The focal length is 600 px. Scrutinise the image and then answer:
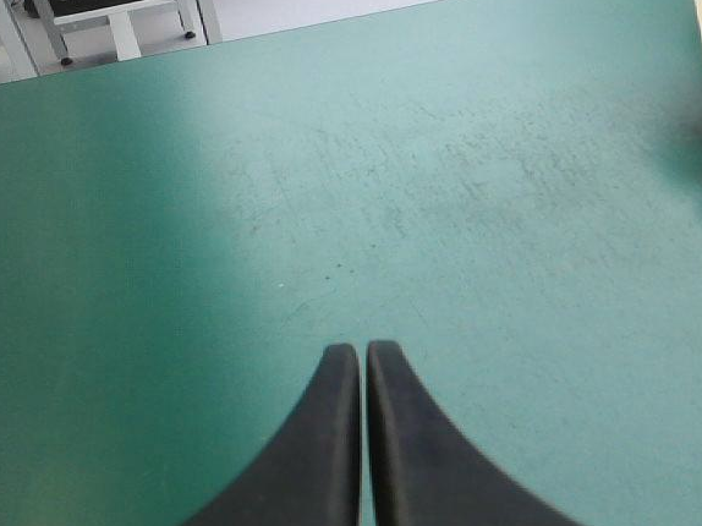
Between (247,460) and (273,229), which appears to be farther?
(273,229)

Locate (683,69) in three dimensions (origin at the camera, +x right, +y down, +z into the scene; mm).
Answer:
(304, -178, 548)

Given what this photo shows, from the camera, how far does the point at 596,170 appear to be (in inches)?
17.71

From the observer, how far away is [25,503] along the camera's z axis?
0.975 feet

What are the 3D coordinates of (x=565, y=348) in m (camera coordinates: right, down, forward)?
(0.119, 0.047, 0.340)

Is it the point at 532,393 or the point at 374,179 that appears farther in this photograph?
the point at 374,179

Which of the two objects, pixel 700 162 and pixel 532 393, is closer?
pixel 532 393

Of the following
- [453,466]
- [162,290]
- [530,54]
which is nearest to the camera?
[453,466]

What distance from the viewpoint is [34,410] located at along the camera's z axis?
334 mm

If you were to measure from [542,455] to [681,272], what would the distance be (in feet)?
0.53

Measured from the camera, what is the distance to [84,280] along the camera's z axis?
402mm

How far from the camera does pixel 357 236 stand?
0.41 m

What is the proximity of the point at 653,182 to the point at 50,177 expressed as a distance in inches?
18.20

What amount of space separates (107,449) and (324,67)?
412 millimetres

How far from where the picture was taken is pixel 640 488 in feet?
0.93

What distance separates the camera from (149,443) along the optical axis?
314mm

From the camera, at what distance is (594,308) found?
359 millimetres

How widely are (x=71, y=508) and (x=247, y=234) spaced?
0.642 feet

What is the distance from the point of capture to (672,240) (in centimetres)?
39.4

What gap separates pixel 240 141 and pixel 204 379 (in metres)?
0.24

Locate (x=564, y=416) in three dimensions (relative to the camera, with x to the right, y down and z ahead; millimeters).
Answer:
(107, 77, 310)

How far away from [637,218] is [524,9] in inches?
14.09

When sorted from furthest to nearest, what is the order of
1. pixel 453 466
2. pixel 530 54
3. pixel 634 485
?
pixel 530 54, pixel 634 485, pixel 453 466
